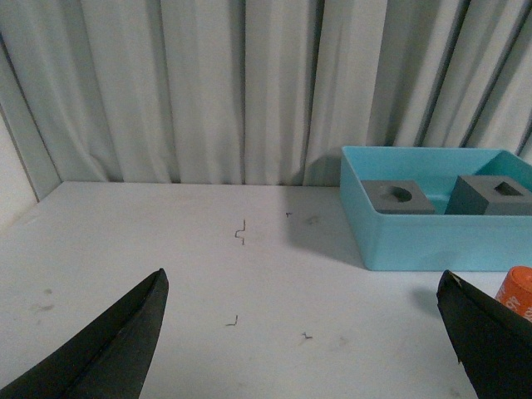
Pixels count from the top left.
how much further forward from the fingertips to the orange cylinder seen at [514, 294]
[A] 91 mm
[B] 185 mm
B
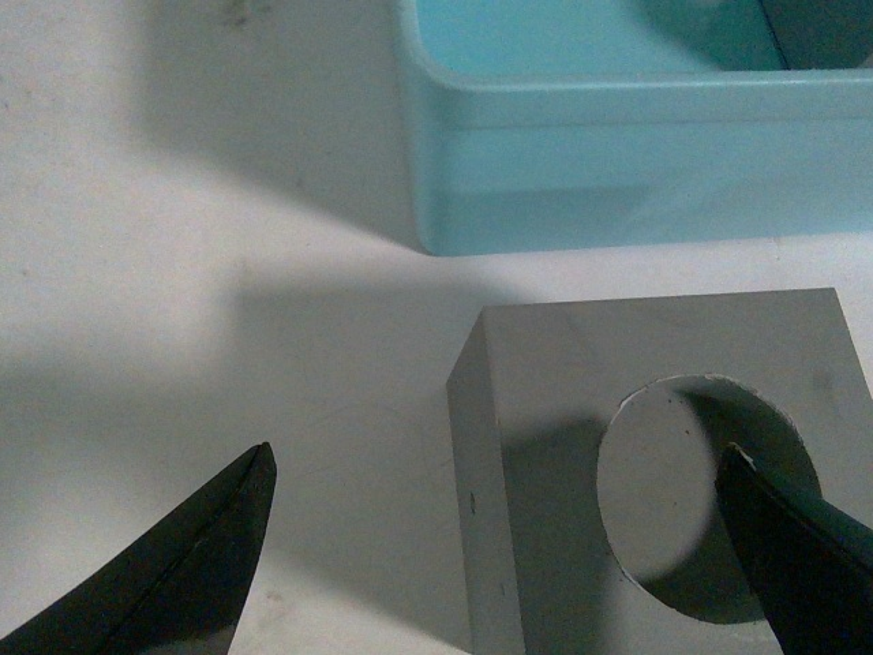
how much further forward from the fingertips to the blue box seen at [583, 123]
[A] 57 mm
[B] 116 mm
A
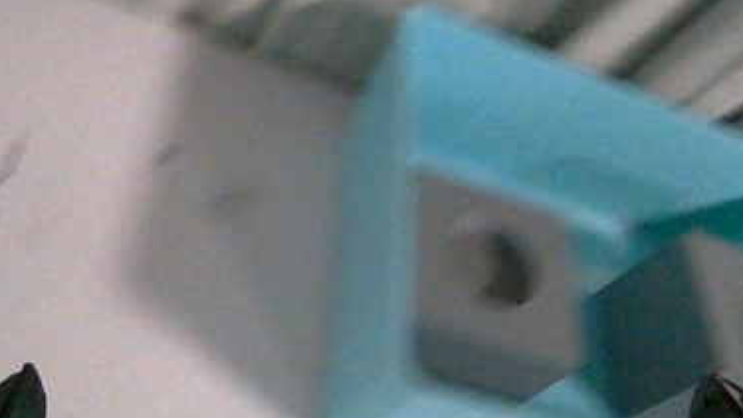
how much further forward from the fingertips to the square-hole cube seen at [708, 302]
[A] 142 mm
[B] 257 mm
B
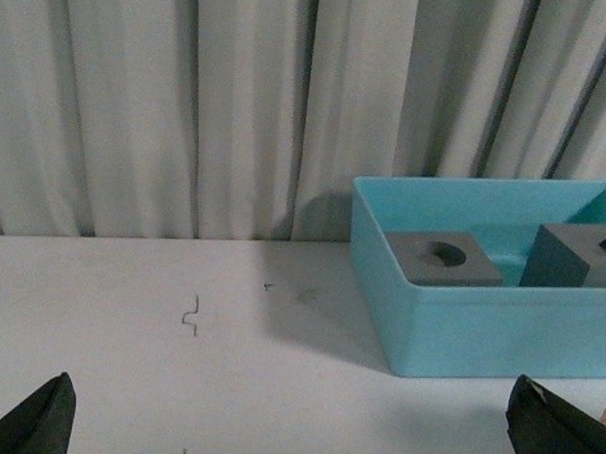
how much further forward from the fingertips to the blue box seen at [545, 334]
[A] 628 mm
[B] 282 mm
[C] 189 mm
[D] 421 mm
B
